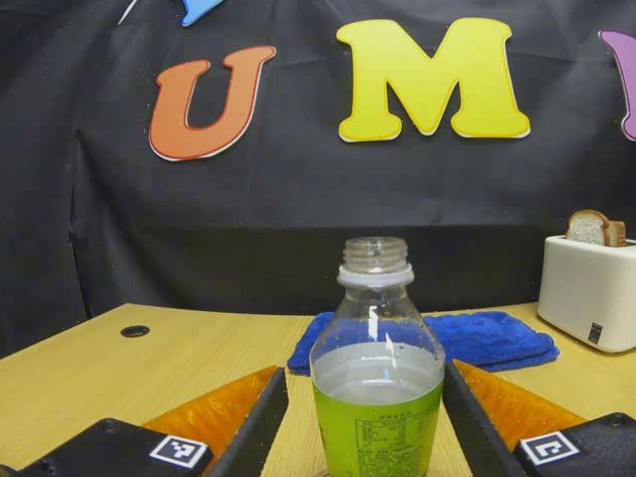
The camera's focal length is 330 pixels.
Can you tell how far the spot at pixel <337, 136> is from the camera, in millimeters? 511 mm
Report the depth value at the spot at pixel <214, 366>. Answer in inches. 14.6 in
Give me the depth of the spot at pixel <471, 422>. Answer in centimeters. 9.2 cm
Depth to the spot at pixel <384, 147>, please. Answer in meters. 0.494 m
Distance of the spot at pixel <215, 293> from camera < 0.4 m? no
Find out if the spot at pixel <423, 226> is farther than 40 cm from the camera yes
